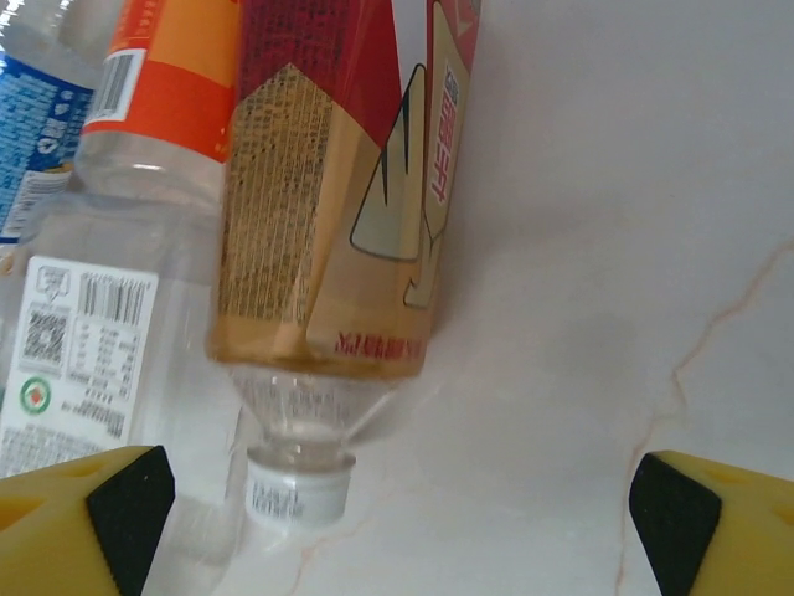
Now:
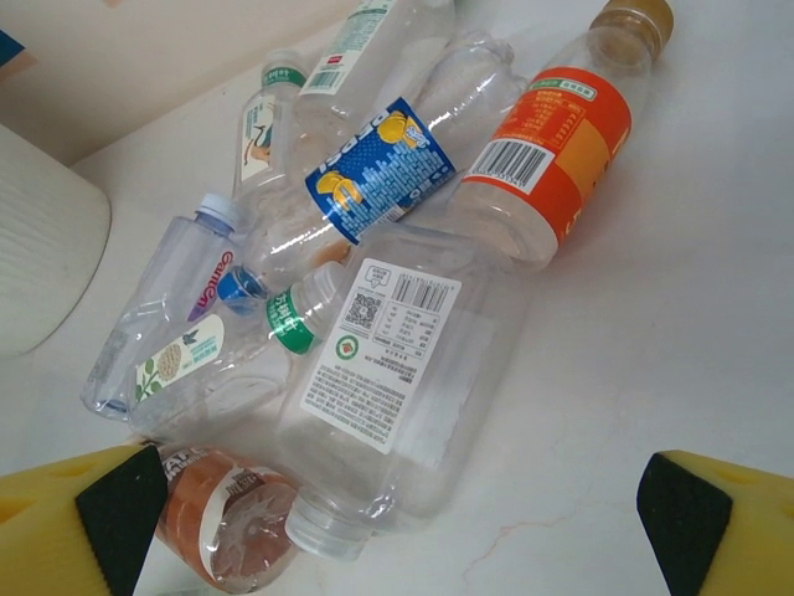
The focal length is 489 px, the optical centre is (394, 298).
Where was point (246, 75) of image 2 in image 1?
out of view
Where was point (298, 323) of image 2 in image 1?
out of view
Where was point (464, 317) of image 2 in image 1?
[171, 324]
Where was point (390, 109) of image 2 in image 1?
out of view
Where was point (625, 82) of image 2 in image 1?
out of view
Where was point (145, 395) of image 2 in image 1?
out of view
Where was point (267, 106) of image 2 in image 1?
out of view
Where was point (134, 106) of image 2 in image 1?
out of view
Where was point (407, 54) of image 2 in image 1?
out of view
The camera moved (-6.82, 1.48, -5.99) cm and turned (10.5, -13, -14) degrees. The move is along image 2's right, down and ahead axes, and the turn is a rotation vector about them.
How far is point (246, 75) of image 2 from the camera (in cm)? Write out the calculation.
Same point in image 1: out of view, so can't triangulate
Depth by eye: about 51.6 cm
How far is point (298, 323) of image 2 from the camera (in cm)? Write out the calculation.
Same point in image 1: out of view, so can't triangulate
Depth by eye: about 27.9 cm
